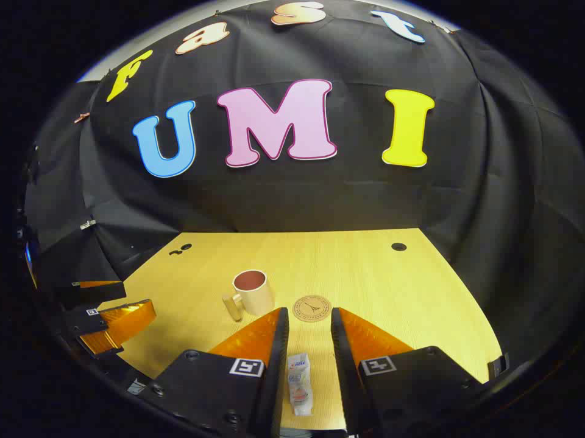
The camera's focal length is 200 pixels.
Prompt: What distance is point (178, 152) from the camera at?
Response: 0.616 metres

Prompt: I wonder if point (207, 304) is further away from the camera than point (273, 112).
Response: no

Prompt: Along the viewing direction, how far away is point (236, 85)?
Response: 0.486 metres

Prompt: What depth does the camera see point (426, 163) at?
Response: 0.555 metres

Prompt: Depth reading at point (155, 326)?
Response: 0.340 metres

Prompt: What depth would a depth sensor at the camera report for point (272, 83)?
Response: 0.481 metres

